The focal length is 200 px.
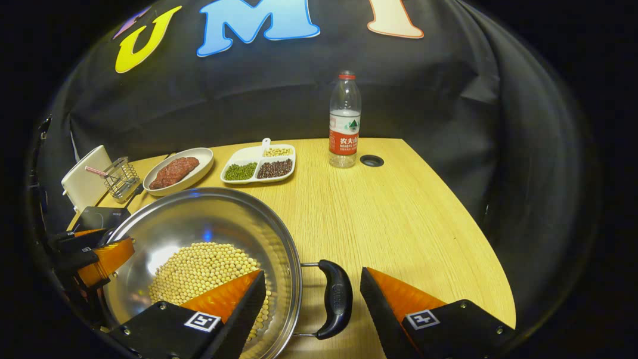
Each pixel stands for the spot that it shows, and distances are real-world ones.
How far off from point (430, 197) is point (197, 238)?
388 mm

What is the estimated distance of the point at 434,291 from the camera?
157 mm

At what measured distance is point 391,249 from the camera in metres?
0.220

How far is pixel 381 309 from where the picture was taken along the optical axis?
0.083 m

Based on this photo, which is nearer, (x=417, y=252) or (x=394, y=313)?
(x=394, y=313)

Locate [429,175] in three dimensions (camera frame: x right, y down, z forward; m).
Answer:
(0.238, -0.014, 0.367)

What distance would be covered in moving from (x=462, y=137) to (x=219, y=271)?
26.85 inches

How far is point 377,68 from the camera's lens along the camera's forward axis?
0.407 meters

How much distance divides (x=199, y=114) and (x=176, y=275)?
0.505m

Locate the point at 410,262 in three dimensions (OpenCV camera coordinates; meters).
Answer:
(0.116, 0.114, 0.199)

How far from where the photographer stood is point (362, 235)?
0.243 metres

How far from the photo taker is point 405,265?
0.197 meters

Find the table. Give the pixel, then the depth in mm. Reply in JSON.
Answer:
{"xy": [405, 215], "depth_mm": 271}

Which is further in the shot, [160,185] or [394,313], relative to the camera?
[160,185]

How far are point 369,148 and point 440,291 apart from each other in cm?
39.8

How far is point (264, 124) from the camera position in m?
0.507

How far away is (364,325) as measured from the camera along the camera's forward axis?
13.4 cm

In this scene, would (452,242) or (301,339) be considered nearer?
(301,339)
